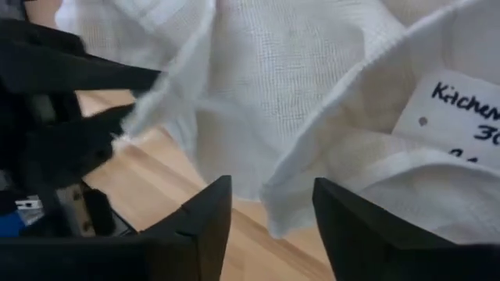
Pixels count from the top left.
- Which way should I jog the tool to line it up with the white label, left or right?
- right
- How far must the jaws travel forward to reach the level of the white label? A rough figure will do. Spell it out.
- six millimetres
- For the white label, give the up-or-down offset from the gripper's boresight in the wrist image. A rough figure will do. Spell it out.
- thirty-two millimetres up
